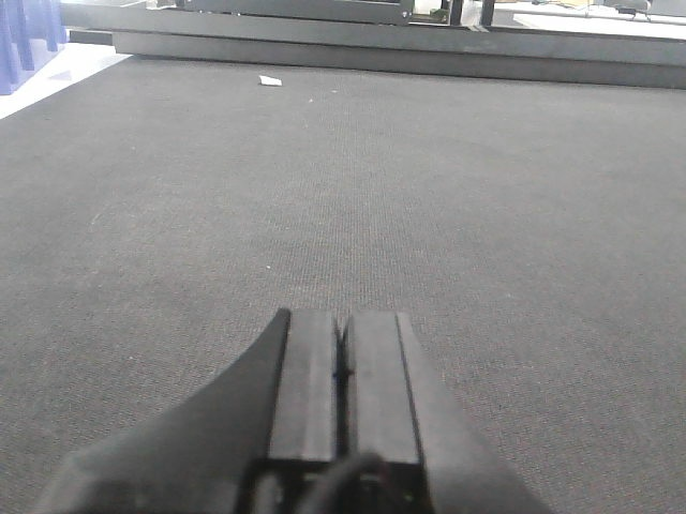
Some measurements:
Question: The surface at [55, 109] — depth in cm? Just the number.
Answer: 67.5

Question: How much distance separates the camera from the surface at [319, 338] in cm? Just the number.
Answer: 10.7

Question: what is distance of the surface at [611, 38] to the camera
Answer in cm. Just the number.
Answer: 100.2

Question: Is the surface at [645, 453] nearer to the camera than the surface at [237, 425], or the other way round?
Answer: surface at [237, 425]

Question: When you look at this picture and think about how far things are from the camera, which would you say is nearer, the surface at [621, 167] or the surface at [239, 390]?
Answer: surface at [239, 390]

